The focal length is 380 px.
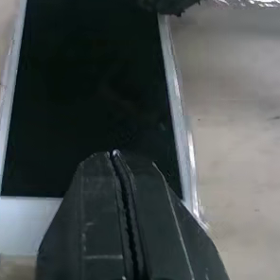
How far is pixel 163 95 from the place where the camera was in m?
0.126

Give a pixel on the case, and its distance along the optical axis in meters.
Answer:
(187, 166), 0.113 meters

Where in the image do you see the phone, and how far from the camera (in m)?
(91, 89), 0.121 m

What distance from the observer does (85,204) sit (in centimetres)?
6.8

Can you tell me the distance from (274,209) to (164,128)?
39 millimetres

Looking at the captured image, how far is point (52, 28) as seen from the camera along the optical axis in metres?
0.136

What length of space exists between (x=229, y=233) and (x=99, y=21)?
86 mm

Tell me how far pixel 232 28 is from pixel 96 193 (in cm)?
11.5

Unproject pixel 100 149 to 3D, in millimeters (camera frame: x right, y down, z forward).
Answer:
(-12, 3, 109)

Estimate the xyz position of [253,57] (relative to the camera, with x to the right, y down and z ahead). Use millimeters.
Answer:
(42, -32, 151)

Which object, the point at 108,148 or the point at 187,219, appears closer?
the point at 187,219

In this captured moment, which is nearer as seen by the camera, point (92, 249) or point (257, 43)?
point (92, 249)

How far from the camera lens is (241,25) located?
0.163m

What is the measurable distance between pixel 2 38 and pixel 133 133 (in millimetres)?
73

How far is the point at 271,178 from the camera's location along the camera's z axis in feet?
0.391

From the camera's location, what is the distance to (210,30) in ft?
0.517

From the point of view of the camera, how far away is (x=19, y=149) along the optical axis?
107 millimetres

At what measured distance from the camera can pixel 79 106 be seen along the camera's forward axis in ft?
0.384
